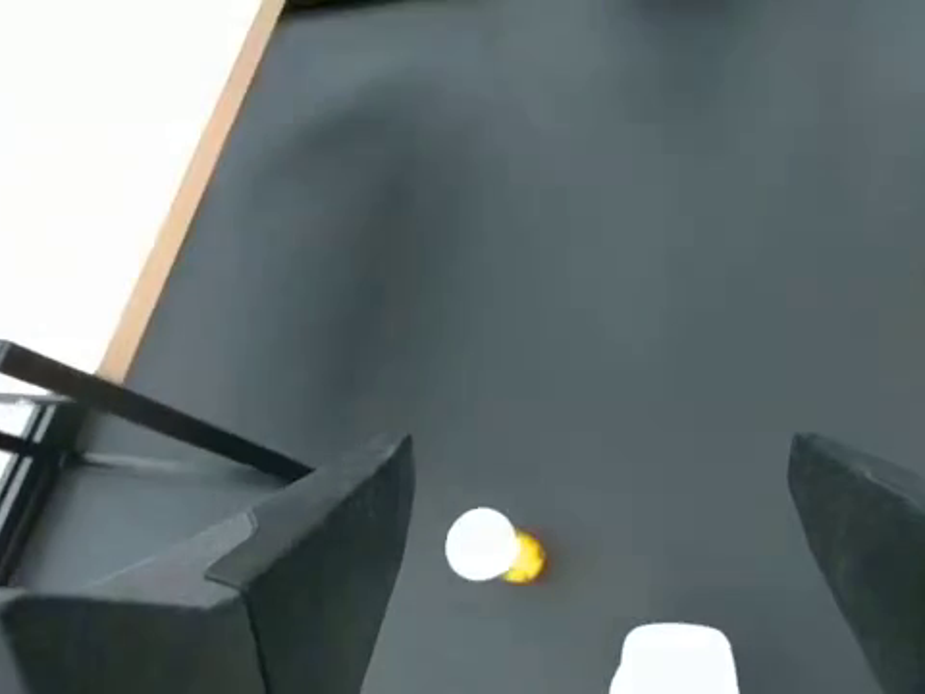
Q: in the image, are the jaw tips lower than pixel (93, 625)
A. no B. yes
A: A
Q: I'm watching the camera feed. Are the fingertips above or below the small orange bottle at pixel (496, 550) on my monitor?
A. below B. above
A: B
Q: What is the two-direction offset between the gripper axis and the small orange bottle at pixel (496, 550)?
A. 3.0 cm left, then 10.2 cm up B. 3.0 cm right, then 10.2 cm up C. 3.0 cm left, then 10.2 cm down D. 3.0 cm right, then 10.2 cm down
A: C
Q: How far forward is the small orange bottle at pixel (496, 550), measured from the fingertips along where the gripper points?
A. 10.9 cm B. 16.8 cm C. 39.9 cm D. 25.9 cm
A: A
